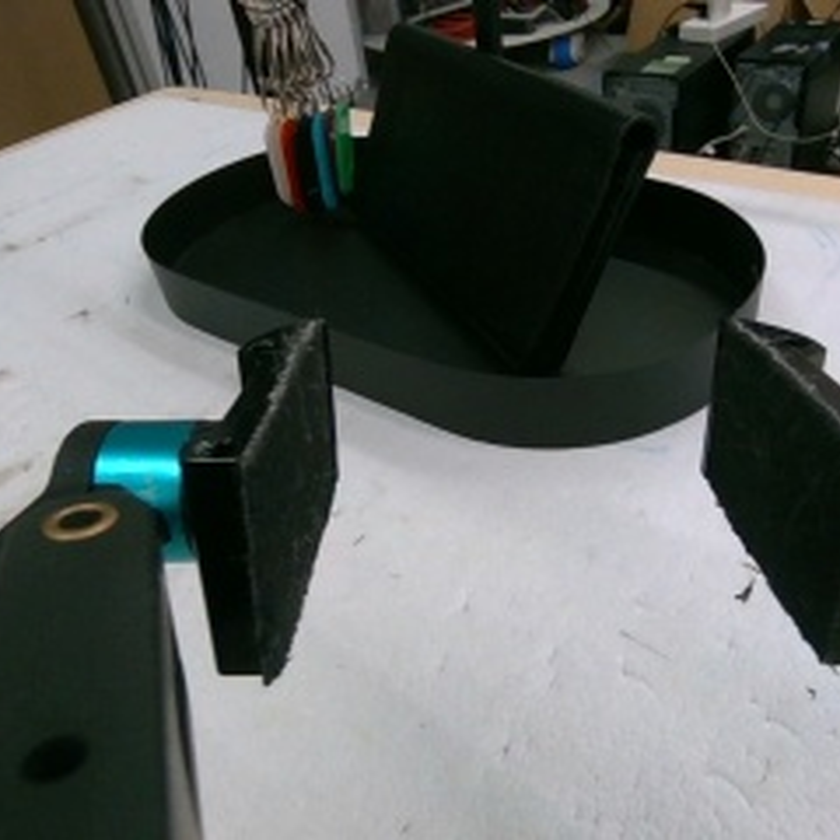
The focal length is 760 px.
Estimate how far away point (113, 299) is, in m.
0.378
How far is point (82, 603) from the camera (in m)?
0.063
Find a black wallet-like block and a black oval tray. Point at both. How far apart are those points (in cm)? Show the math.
Black wallet-like block: at (505, 155), depth ≈ 28.8 cm
Black oval tray: at (264, 267), depth ≈ 38.0 cm
Difference across the image ≈ 11.8 cm
Depth difference = 38.0 - 28.8 = 9.2 cm
Distance = √(difference across the image² + depth difference²) = √(11.8² + 9.2²) = 15.0 cm
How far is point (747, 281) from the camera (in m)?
0.295
